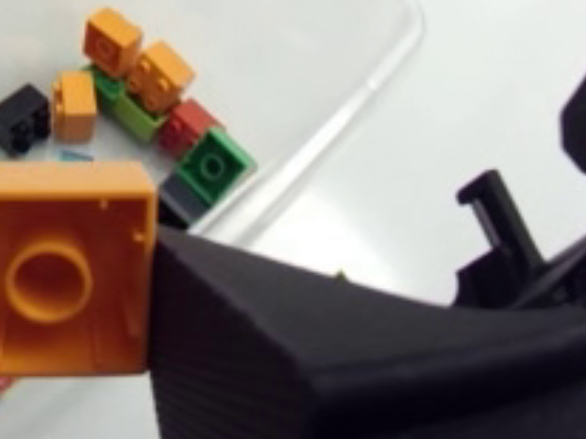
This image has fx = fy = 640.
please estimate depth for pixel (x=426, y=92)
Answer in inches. Roughly 20.5 in
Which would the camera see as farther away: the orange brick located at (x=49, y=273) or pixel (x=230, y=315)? The orange brick located at (x=49, y=273)
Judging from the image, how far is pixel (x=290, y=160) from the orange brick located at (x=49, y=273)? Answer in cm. Roughly 12.7 cm
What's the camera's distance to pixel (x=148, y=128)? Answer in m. Roughly 0.379 m
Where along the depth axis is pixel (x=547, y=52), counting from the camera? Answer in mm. Roughly 618 mm
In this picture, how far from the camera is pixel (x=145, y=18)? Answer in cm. Roughly 37.2 cm
